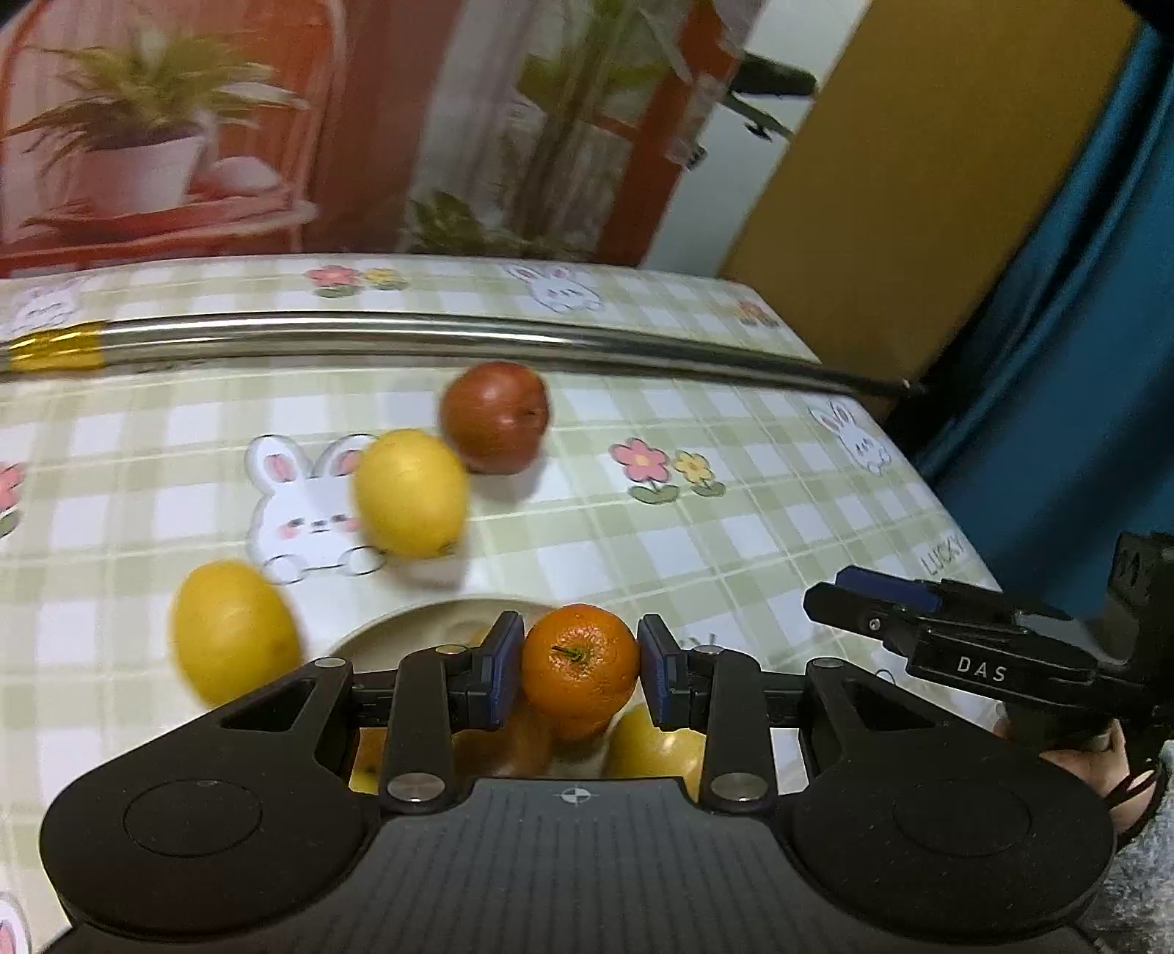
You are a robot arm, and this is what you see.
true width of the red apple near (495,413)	0.059 m.
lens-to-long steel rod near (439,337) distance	0.335 m.
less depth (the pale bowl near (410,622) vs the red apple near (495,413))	The pale bowl.
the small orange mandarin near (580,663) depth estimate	0.130 m.
